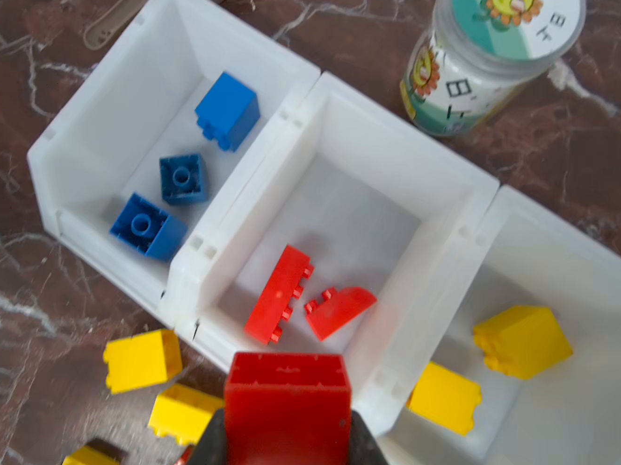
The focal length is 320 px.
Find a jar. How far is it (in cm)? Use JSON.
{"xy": [510, 9], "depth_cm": 18.9}
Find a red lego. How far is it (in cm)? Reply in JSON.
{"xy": [273, 308], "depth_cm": 21.5}
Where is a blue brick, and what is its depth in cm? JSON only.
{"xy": [226, 111], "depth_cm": 24.0}
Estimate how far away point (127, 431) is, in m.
0.239
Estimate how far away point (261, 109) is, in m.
0.265
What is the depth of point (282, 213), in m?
0.258
